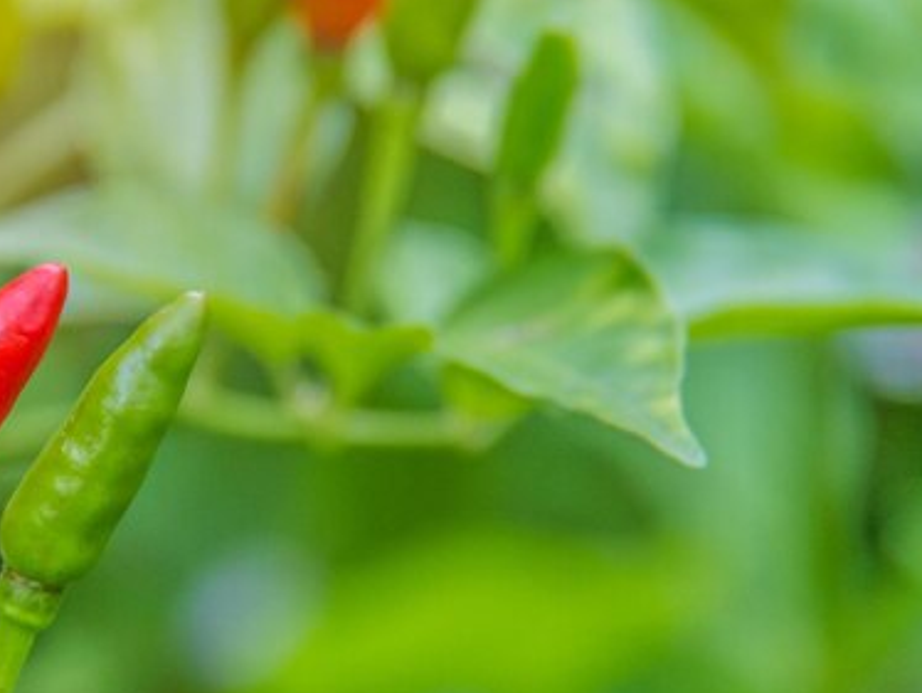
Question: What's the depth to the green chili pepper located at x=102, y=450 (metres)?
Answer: 0.276m

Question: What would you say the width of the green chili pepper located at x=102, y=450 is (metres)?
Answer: 0.008m

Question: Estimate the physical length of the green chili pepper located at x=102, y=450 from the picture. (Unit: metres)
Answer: 0.032m

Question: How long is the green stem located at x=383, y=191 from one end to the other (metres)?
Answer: 0.028m

